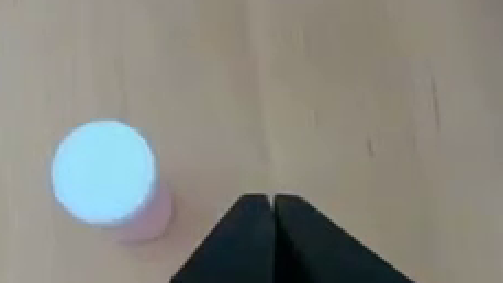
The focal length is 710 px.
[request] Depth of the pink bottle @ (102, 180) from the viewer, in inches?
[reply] Estimated at 7 inches.
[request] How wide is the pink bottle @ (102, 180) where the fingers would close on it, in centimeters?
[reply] Probably around 3 centimeters.
